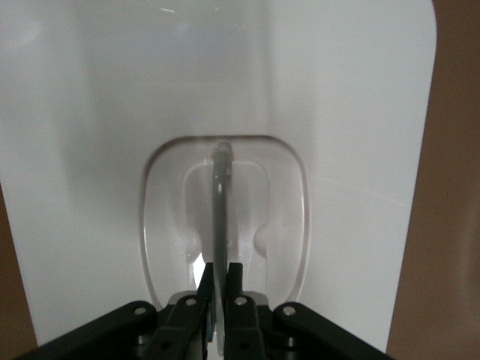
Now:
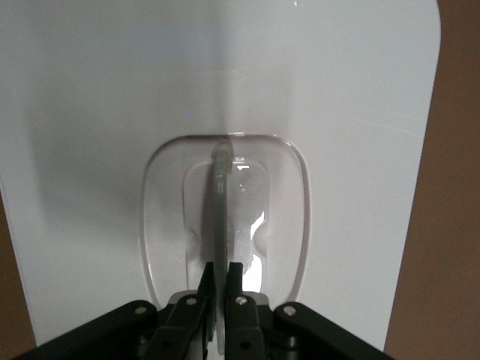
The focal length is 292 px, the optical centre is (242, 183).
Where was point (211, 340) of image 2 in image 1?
on the gripper
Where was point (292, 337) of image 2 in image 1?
on the gripper
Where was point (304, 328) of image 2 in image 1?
on the gripper
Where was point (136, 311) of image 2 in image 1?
on the gripper
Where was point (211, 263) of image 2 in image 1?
on the gripper
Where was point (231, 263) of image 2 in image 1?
on the gripper
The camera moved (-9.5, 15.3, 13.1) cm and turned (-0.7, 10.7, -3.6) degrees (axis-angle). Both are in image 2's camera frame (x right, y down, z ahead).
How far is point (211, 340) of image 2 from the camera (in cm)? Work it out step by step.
Same point in image 1: it moves with the camera, so can't triangulate
Depth ≈ 13.4 cm
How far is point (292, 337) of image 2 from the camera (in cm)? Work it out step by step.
Same point in image 1: it moves with the camera, so can't triangulate
Depth ≈ 10.4 cm
